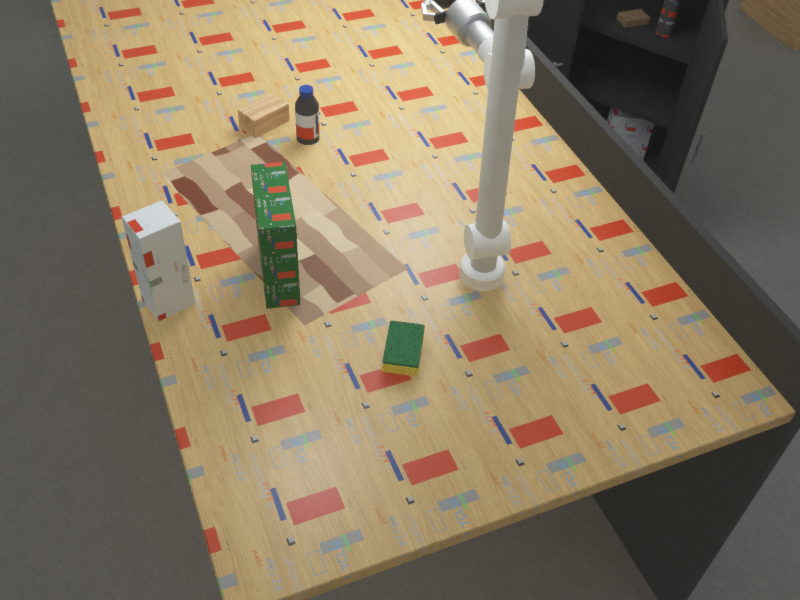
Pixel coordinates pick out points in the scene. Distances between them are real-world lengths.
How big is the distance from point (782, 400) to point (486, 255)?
0.561 m

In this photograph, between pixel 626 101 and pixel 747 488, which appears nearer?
pixel 747 488

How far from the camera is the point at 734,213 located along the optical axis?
308.2 cm

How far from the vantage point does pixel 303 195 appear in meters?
1.805

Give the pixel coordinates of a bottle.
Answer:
[307,116]

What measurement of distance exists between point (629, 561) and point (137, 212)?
145.5 cm

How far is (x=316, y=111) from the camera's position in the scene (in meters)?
1.869

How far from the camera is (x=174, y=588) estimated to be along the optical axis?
6.790 feet

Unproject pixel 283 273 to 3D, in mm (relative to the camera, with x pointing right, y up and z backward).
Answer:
(-202, 46, -1532)

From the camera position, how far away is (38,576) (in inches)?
81.67

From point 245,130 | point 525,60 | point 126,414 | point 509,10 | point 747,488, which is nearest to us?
point 509,10

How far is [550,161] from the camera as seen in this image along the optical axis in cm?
191.9

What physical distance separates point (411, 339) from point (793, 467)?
55.13 inches

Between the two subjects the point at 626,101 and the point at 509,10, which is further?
the point at 626,101

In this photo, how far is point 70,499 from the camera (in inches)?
87.18

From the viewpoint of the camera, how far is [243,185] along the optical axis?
1.818 metres

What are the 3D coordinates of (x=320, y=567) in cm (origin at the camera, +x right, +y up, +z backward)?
(-11.3, -38.1, -125.9)

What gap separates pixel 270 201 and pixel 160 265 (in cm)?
21.2
